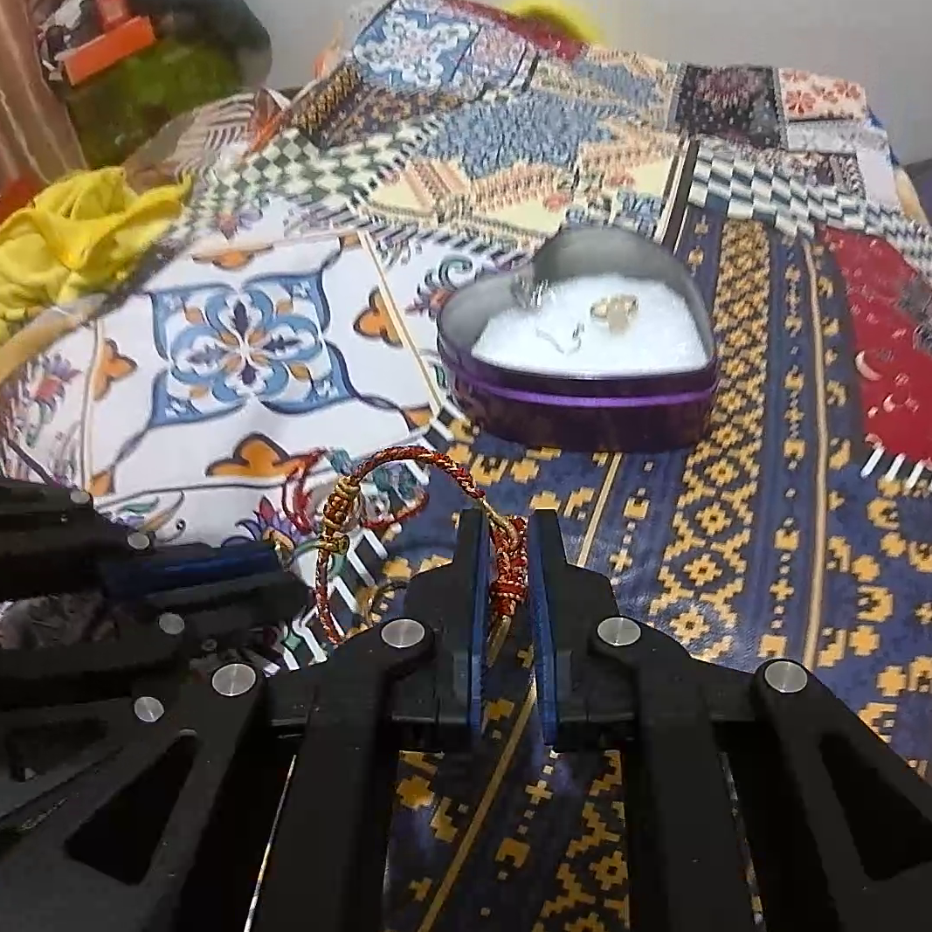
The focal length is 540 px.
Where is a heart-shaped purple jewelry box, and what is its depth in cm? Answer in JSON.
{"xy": [657, 410], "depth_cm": 16.7}
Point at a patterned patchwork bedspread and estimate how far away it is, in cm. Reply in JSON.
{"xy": [871, 517], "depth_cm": 14.6}
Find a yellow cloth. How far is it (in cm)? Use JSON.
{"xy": [85, 229], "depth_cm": 49.1}
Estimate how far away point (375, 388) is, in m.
0.22
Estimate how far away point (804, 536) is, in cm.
14.6
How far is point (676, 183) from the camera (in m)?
0.29
